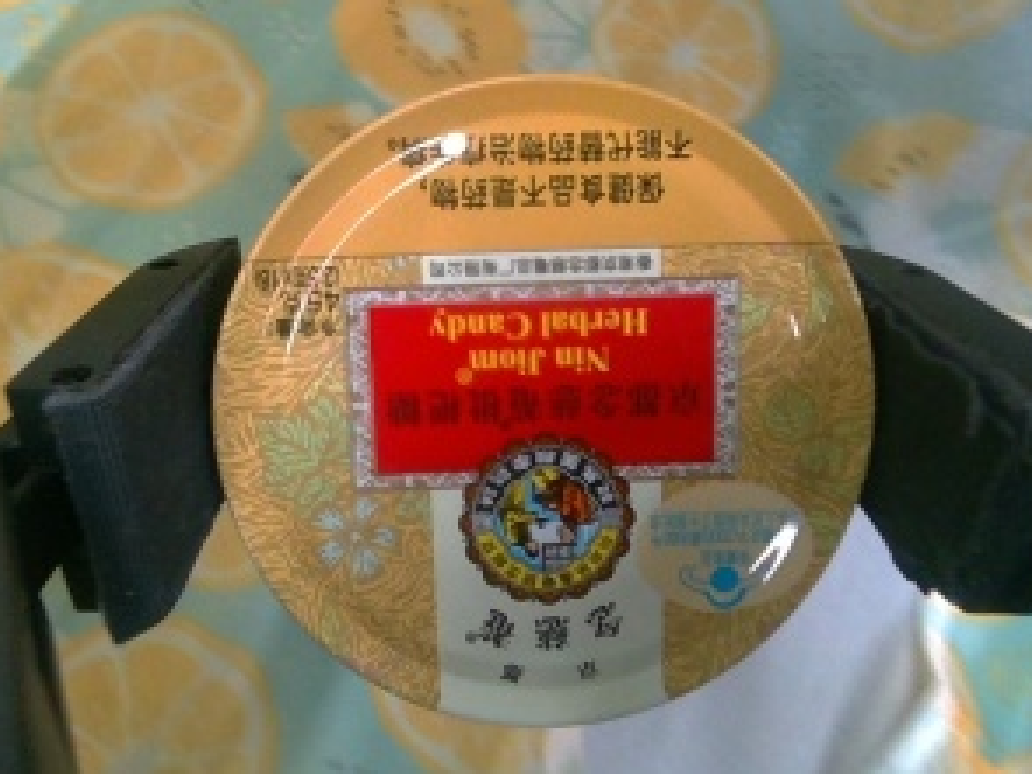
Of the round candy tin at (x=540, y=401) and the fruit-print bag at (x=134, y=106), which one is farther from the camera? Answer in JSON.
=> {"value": "fruit-print bag"}
